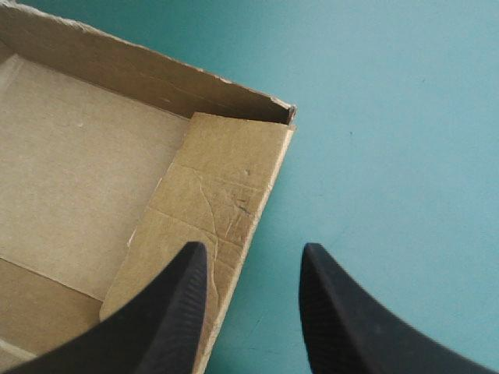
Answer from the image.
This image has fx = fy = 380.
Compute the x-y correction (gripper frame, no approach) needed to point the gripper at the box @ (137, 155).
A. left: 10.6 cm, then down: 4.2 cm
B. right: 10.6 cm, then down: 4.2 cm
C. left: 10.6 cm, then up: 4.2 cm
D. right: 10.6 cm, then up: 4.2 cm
A
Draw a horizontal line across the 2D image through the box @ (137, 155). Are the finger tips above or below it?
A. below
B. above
A
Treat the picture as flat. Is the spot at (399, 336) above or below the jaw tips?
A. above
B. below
B
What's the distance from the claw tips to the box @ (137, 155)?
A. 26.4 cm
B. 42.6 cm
A
